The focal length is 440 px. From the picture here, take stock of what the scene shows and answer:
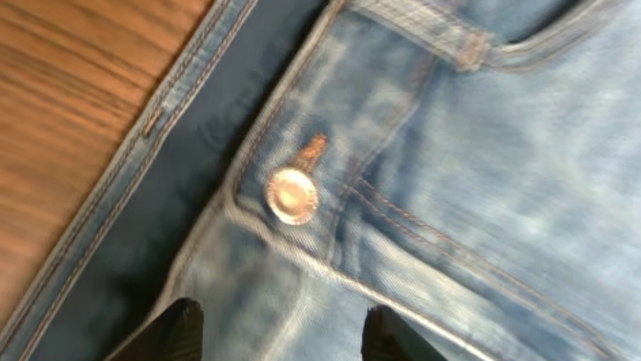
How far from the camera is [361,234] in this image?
0.488ft

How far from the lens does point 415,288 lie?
15.8 centimetres

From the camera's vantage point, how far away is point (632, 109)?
173 millimetres

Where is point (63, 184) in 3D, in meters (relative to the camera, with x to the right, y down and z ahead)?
(-0.077, 0.001, 0.127)

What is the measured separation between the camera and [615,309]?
18.9 centimetres

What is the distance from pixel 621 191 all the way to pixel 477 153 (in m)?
0.07

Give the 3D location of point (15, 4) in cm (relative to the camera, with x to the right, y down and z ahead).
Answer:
(-8.4, -4.8, 11.3)

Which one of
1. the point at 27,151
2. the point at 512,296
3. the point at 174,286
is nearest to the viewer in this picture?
the point at 27,151

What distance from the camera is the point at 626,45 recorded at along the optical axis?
0.550ft

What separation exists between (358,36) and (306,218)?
60mm

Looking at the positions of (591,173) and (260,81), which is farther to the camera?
(591,173)

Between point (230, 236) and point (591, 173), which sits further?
point (591, 173)

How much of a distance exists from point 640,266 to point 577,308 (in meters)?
0.03

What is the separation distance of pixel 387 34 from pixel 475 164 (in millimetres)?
55

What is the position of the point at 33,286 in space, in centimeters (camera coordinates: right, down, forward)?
(-8.9, 3.3, 13.1)

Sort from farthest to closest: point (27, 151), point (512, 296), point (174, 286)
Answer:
point (512, 296) > point (174, 286) > point (27, 151)

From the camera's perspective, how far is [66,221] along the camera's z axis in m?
0.13

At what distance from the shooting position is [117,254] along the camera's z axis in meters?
0.14

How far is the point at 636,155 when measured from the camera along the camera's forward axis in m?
0.18

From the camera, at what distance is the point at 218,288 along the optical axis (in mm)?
145

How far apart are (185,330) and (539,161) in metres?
0.14

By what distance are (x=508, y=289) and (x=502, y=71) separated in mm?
80

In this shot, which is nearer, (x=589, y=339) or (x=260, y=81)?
(x=260, y=81)
